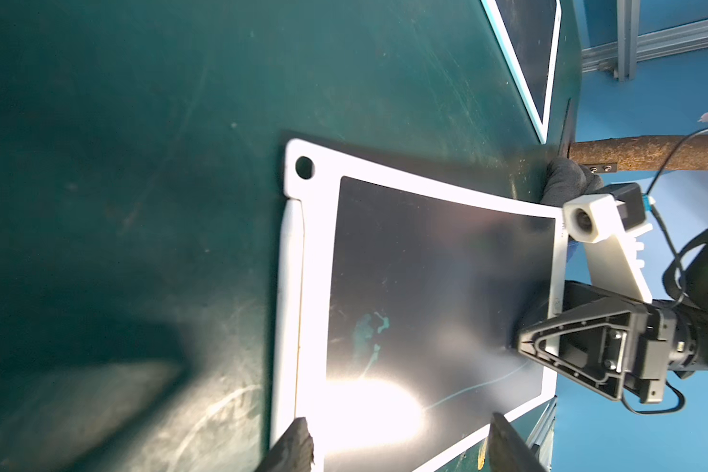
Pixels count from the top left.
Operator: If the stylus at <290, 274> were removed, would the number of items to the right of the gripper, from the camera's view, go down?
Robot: No
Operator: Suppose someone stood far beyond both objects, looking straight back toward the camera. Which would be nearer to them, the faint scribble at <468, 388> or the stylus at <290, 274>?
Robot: The faint scribble
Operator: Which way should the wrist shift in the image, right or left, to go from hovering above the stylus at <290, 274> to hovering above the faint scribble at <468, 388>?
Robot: Right
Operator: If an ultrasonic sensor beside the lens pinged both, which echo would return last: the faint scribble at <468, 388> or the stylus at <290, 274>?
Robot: The faint scribble
